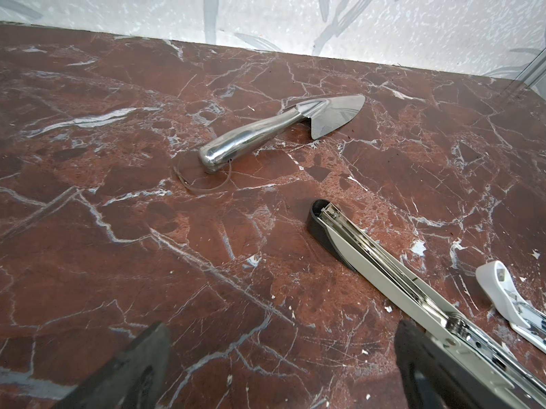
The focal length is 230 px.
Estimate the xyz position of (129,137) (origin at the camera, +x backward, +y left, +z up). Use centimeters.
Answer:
(-25.2, 15.4, 6.8)

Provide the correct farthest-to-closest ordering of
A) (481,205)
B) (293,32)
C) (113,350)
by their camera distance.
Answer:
1. (293,32)
2. (481,205)
3. (113,350)

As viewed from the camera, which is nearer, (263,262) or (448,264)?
(263,262)

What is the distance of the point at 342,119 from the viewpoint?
32.4cm

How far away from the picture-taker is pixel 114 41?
0.344 metres

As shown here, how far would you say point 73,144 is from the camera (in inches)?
9.27

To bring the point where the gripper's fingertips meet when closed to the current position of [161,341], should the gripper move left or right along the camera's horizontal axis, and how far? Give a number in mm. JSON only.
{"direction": "left", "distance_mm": 46}

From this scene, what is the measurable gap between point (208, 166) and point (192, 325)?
0.429 feet

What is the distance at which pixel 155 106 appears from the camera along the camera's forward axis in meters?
0.285

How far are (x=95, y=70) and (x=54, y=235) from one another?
0.224 metres

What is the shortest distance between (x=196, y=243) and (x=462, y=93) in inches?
22.59

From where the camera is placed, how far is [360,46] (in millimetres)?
468

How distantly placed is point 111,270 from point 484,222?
39.5cm

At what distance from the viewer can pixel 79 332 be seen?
0.156m

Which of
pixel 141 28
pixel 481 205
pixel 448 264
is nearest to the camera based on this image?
pixel 448 264

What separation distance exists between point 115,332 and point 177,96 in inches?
9.99

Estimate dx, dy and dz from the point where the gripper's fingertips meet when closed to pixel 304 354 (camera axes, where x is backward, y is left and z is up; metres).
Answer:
(-0.075, -0.021, -0.053)

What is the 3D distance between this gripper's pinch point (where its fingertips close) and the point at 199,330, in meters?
0.098

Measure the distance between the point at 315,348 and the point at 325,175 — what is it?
0.549 ft

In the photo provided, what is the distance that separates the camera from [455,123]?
38.7 centimetres

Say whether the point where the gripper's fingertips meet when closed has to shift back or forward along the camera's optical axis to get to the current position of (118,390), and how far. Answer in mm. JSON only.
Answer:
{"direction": "back", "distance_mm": 25}

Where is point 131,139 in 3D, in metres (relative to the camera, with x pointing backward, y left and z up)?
(-0.250, 0.150, 0.065)

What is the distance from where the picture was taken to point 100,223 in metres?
0.197

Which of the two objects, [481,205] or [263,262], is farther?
[481,205]

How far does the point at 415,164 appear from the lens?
0.309 metres

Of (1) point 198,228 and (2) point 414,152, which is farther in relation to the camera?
(2) point 414,152

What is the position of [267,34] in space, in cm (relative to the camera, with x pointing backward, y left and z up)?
(-42.5, 1.0, 29.6)
